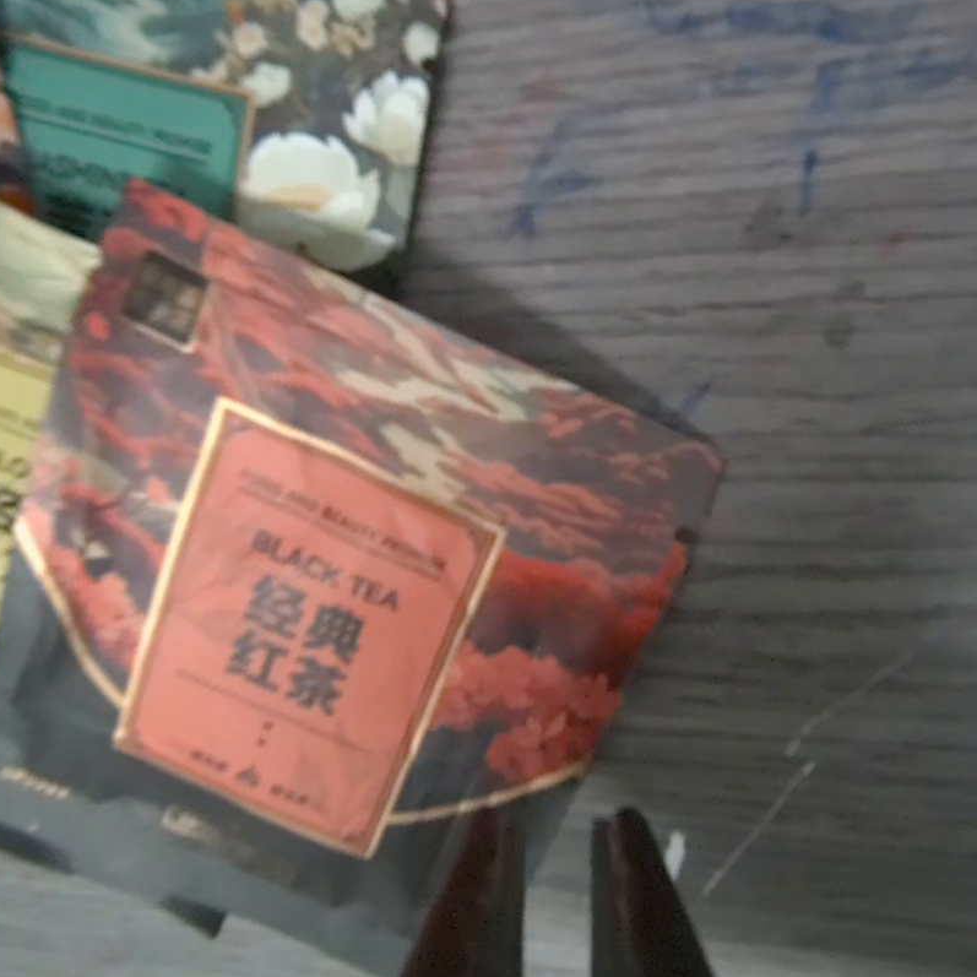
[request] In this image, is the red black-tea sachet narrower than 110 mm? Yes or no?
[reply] yes
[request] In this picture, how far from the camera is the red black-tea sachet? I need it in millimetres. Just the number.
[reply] 94
